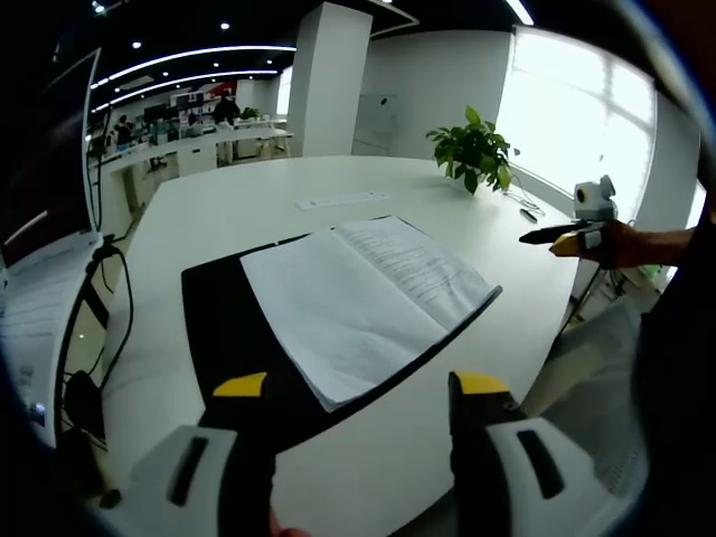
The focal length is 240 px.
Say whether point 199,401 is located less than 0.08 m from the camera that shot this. no
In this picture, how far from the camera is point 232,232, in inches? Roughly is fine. 17
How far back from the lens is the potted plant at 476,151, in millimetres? 778
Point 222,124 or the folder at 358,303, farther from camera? point 222,124
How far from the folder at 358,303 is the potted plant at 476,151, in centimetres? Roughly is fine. 83
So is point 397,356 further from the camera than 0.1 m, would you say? yes
